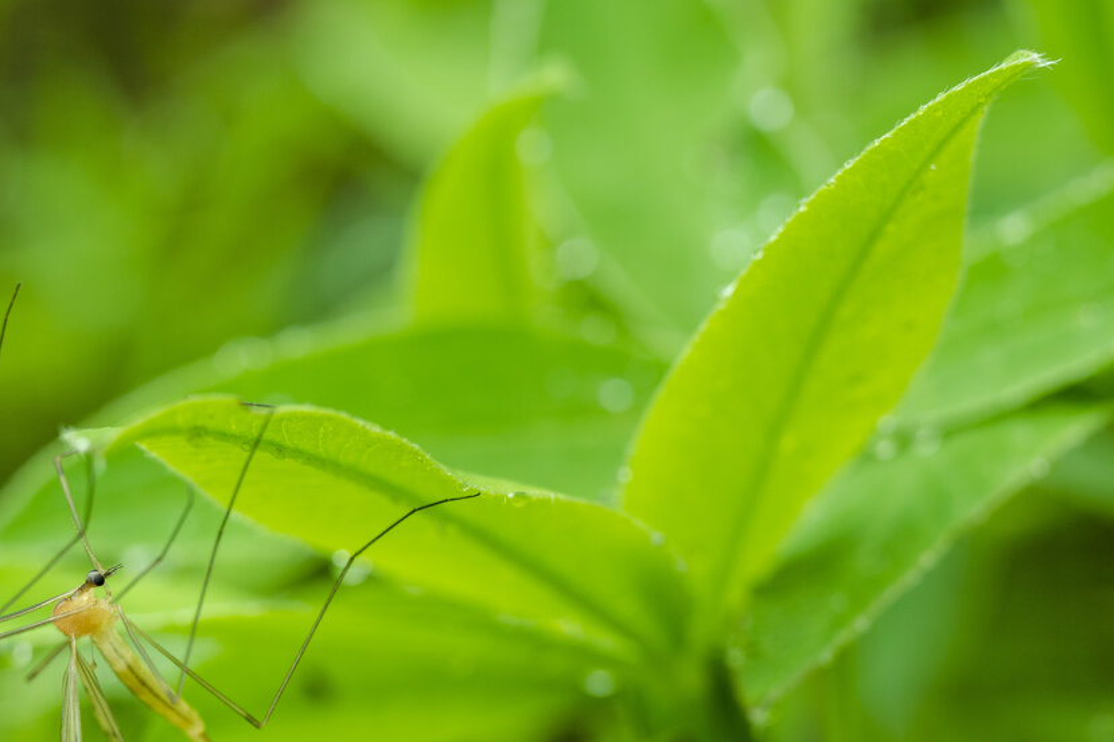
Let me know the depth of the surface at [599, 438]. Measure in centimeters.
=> about 12 centimeters
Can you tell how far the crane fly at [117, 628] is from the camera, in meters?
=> about 0.14 meters
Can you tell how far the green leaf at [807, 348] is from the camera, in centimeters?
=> about 10 centimeters
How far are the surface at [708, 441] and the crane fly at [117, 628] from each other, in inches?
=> about 2 inches
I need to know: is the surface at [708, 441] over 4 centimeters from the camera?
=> yep
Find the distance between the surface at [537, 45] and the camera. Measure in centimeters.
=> about 14 centimeters
